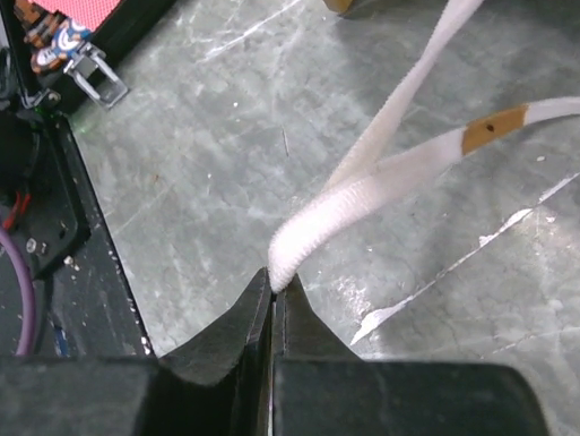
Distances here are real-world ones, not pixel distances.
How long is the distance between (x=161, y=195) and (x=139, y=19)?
5.17 inches

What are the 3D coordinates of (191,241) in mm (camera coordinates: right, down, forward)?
(-56, 13, 251)

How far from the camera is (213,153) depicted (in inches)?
10.24

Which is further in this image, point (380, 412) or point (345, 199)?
point (345, 199)

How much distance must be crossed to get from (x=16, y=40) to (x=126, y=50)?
11.5 centimetres

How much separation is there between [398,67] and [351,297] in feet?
0.366

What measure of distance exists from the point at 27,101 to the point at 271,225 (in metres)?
0.226

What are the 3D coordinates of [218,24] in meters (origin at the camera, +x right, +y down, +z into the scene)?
(-0.046, -0.124, 0.286)

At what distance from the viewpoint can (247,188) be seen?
241 millimetres

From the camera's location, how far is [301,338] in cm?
8.8

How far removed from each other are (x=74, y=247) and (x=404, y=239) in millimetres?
220

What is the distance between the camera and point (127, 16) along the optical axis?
30.2cm

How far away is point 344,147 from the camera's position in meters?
0.217

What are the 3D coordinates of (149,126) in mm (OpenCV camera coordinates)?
(-93, -61, 295)

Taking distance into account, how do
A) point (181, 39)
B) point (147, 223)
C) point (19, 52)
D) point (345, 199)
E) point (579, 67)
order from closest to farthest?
point (345, 199) < point (579, 67) < point (147, 223) < point (181, 39) < point (19, 52)

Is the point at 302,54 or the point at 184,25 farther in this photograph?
the point at 184,25

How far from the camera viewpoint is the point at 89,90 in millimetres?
311

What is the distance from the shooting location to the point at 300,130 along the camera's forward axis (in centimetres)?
23.3

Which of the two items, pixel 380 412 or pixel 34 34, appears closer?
pixel 380 412

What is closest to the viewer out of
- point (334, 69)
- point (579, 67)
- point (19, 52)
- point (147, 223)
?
point (579, 67)

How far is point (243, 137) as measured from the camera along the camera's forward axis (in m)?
0.251

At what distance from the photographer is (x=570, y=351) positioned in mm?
152
